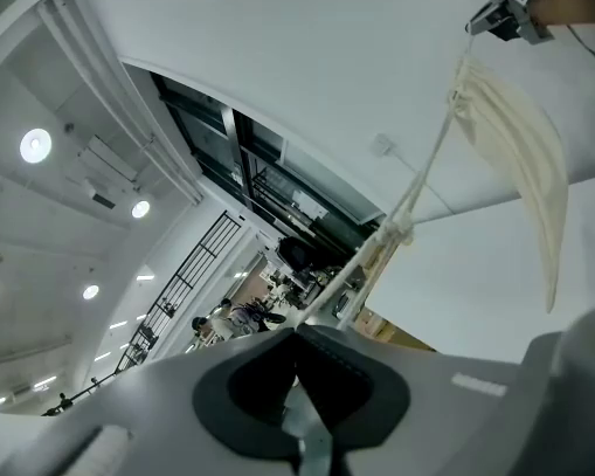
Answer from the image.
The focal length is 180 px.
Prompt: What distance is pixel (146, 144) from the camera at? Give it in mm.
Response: In this image, the depth of pixel (146, 144) is roughly 2943 millimetres.

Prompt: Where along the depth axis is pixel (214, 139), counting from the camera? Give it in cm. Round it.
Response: The range from the camera to pixel (214, 139) is 301 centimetres.

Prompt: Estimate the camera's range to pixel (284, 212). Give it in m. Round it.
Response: The distance between the lens and pixel (284, 212) is 3.60 metres.

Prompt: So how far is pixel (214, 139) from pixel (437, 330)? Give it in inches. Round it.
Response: From pixel (214, 139) to pixel (437, 330) it is 157 inches.

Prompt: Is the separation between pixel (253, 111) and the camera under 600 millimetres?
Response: no

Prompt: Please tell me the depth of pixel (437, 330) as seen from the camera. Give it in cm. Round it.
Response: Measured from the camera, pixel (437, 330) is 45 centimetres away.

